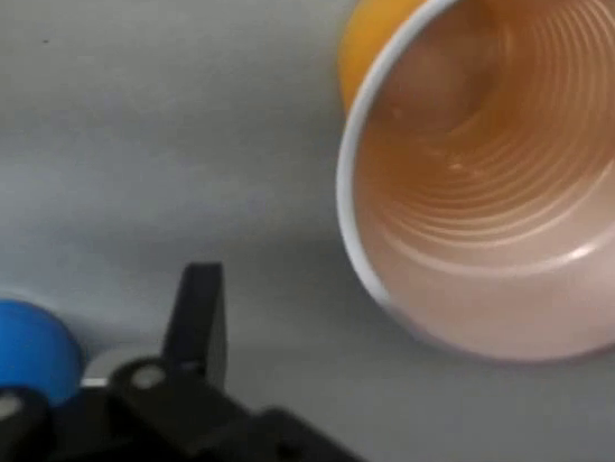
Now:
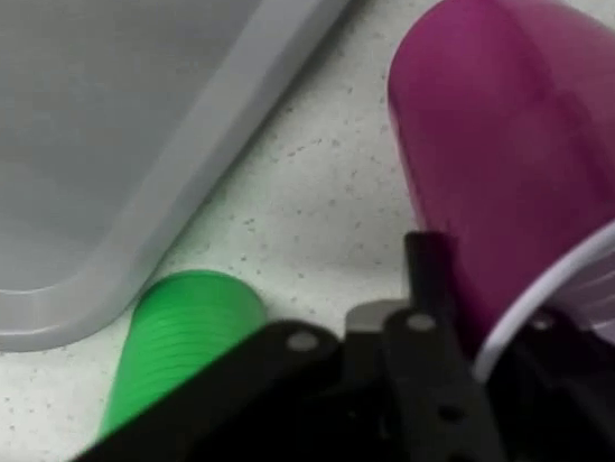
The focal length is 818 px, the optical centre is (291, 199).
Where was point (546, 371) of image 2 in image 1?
on the gripper
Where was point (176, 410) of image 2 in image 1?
on the gripper
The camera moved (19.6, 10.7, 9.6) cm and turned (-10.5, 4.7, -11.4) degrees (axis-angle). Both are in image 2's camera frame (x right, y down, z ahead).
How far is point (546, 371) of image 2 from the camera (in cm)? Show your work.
Match in image 1: it moves with the camera, so can't triangulate
Depth ≈ 11.4 cm
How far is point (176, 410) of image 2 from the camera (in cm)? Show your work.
Match in image 1: it moves with the camera, so can't triangulate
Depth ≈ 10.4 cm
